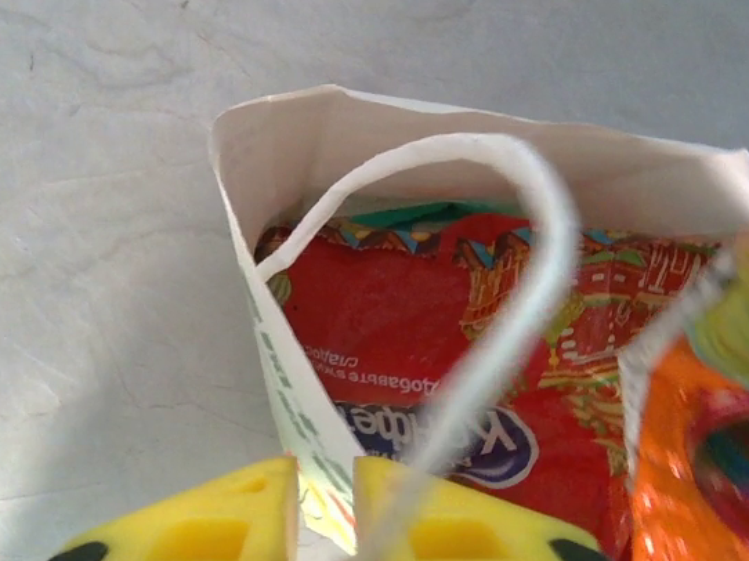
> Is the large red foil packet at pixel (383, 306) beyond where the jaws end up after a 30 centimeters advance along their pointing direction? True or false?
false
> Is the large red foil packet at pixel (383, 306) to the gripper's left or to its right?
right
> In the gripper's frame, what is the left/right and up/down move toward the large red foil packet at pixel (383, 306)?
right by 2.6 centimeters / down by 4.2 centimeters
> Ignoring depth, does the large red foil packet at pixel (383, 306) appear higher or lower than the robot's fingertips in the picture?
higher
